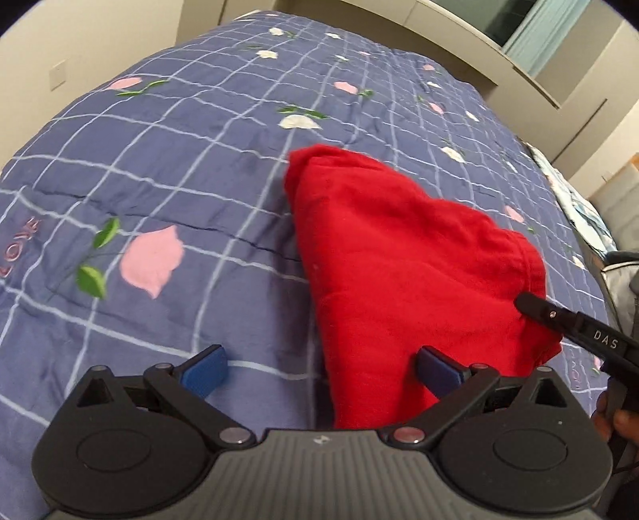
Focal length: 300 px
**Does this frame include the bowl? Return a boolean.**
false

